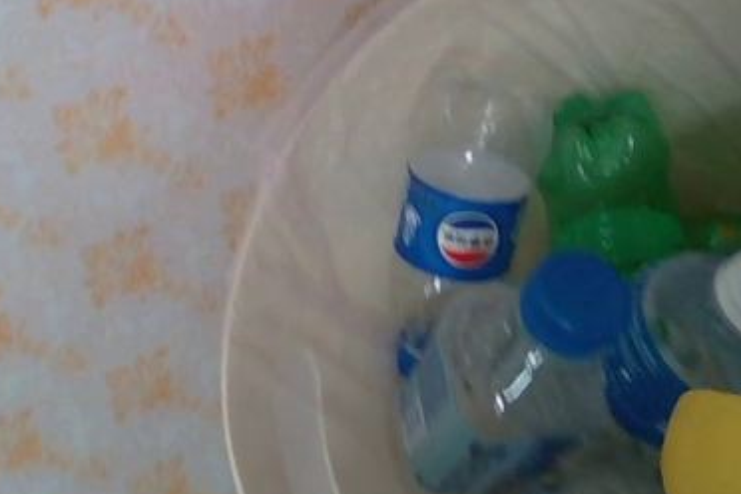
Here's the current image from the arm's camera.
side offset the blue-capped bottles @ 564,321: Right: 0.092 meters.
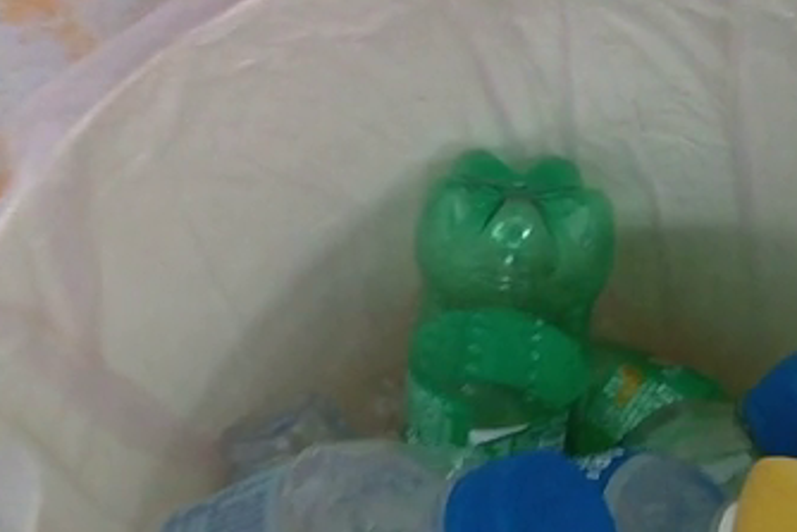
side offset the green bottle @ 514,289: Right: 0.077 meters.
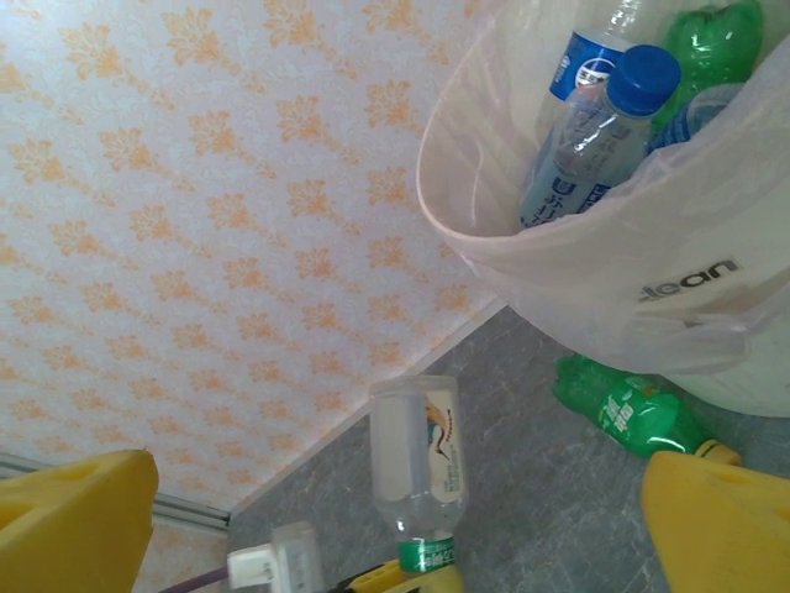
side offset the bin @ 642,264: Right: 0.104 meters.
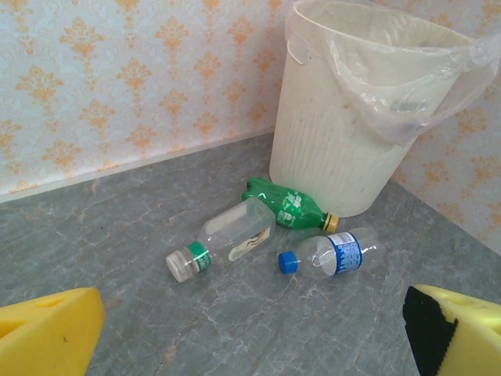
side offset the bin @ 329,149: Right: 0.117 meters.
